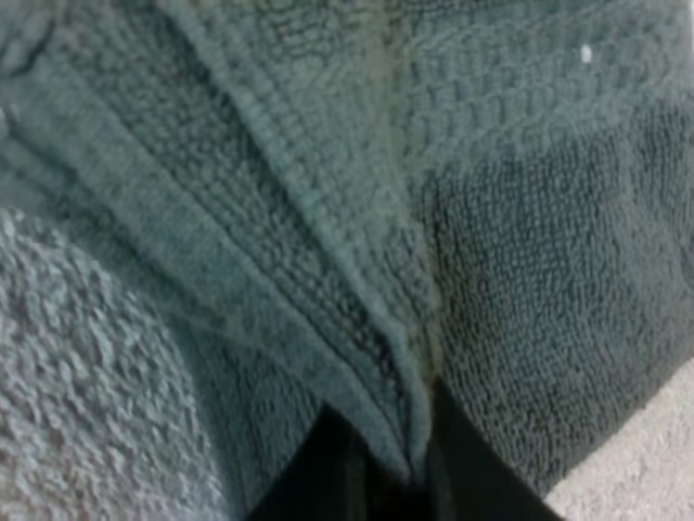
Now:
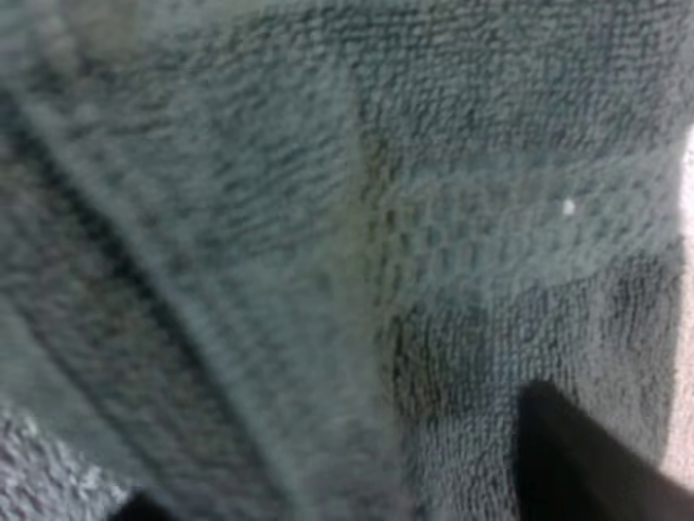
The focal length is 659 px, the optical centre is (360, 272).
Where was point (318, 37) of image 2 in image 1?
out of view
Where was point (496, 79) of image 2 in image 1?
out of view
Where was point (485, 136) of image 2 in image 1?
out of view
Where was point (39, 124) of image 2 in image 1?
out of view
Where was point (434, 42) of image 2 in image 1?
out of view
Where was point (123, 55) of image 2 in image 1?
out of view
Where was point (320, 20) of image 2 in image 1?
out of view
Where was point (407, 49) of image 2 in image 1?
out of view
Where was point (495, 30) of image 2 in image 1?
out of view
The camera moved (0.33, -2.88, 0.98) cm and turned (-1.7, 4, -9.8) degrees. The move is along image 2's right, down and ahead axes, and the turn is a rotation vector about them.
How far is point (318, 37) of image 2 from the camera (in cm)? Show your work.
Match in image 1: out of view, so can't triangulate
Depth ~ 9.1 cm
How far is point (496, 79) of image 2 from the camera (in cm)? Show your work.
Match in image 1: out of view, so can't triangulate
Depth ~ 10.6 cm
